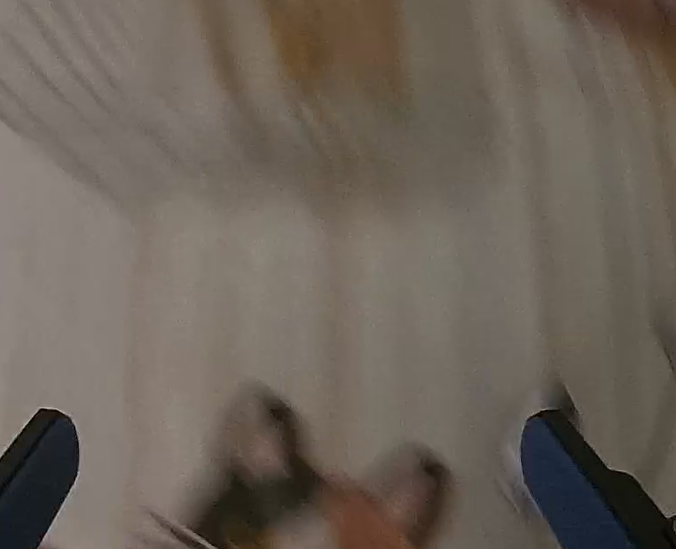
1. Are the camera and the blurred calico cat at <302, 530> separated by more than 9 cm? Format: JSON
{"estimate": true}
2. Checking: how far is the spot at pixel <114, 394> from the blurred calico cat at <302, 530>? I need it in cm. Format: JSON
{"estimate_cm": 9.0}
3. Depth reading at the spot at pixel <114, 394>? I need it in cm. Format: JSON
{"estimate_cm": 19.7}
